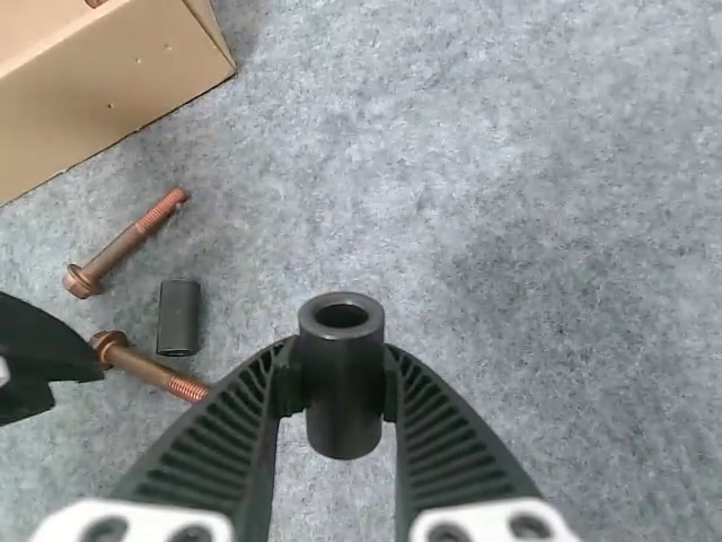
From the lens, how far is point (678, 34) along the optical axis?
0.772 feet

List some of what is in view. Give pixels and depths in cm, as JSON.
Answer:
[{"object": "black sleeve", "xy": [342, 338], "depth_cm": 10.7}]

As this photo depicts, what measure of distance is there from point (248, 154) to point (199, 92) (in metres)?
0.053

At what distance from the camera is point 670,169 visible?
0.713 ft

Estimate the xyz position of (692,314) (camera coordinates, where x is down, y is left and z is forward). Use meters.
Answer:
(0.017, -0.125, 0.199)

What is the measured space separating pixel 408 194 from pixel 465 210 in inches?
1.11

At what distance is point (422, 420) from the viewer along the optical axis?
3.88 inches

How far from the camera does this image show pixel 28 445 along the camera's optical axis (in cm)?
25.1

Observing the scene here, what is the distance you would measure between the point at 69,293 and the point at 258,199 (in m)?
0.115

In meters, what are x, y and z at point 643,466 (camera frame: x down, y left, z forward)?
(0.072, -0.100, 0.187)

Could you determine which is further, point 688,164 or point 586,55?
point 586,55

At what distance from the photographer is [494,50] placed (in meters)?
0.256

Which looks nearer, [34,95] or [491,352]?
[491,352]

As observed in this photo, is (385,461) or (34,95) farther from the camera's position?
(34,95)

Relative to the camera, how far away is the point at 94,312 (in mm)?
265

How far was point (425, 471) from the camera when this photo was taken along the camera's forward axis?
8.7 cm

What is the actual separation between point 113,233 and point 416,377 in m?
0.228

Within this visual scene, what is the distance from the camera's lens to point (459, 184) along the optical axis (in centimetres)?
23.8
